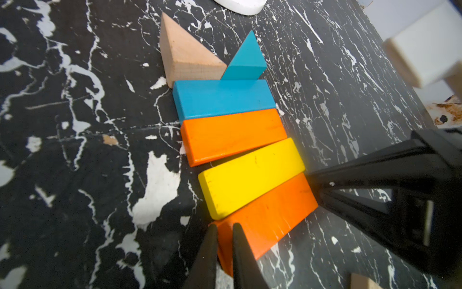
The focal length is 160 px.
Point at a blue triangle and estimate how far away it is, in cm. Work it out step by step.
Position in the image: (247, 60)
Edge pixels: (235, 54), (263, 72)
Size in the image = √((263 − 235)² + (72 − 54)²) = 33 px
True size ≈ 2.9 cm
Depth = focal length × true size ÷ size in the image = 160 × 2.9 ÷ 33 = 14.1 cm
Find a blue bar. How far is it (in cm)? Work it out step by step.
Position in the image: (225, 99)
Edge pixels: (221, 80), (227, 114)
Size in the image = √((227 − 221)² + (114 − 80)²) = 35 px
True size ≈ 2.9 cm
Depth = focal length × true size ÷ size in the image = 160 × 2.9 ÷ 35 = 13.3 cm
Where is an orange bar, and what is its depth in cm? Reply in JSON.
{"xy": [232, 136], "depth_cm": 12.1}
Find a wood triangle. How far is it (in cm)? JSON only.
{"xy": [185, 55], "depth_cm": 10.9}
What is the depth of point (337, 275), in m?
0.137
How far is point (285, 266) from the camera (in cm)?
12.1
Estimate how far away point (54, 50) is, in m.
0.104
